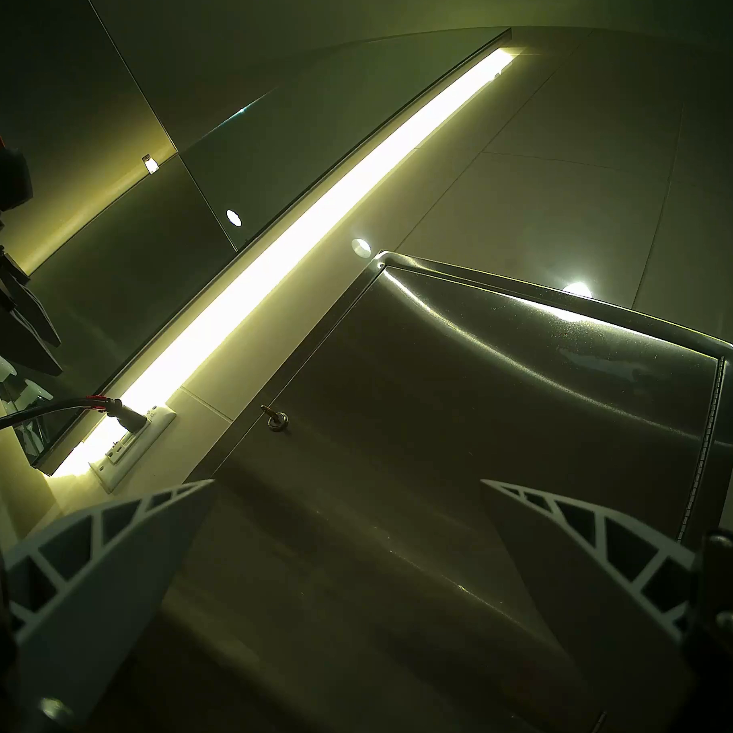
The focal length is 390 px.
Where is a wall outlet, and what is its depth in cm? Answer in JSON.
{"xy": [128, 448], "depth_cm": 45.5}
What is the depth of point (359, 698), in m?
0.257
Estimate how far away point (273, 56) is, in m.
1.571
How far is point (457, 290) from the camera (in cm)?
45.4
